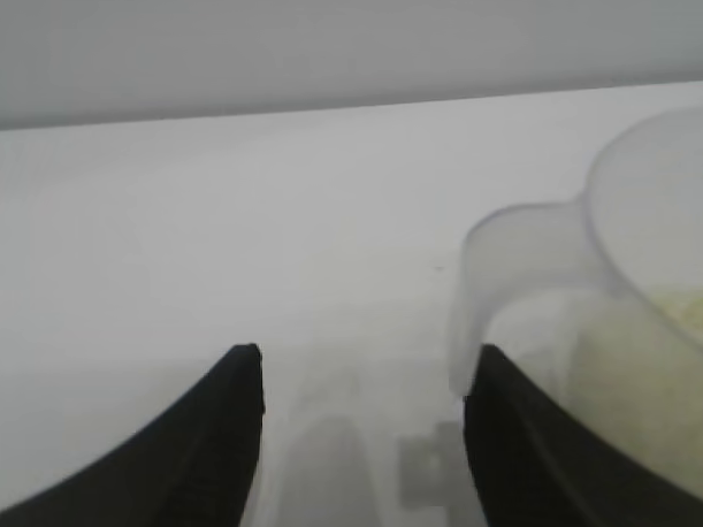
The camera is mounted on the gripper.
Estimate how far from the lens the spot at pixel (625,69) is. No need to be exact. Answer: About 0.29 metres.
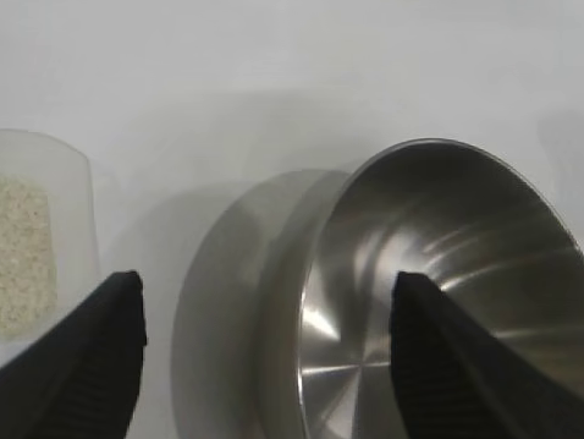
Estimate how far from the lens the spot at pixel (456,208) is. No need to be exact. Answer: About 0.36 metres.
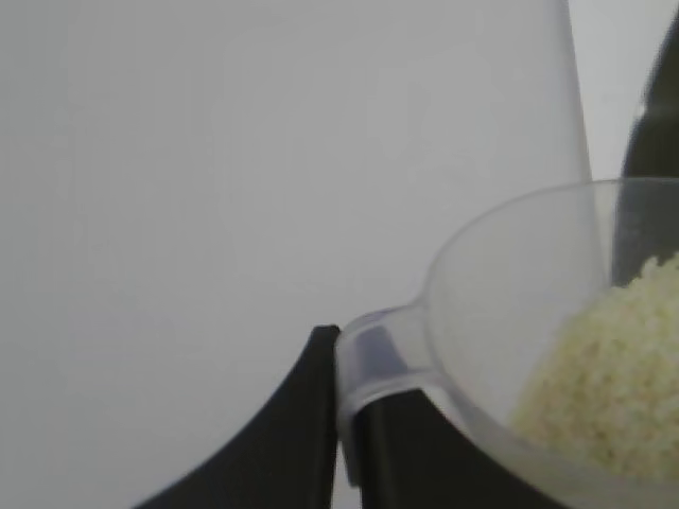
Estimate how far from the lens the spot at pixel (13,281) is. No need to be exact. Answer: About 0.42 metres.
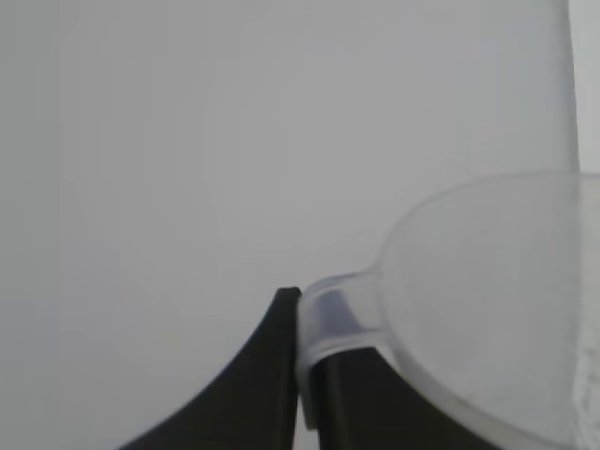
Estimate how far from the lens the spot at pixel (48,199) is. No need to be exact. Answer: About 0.43 metres.
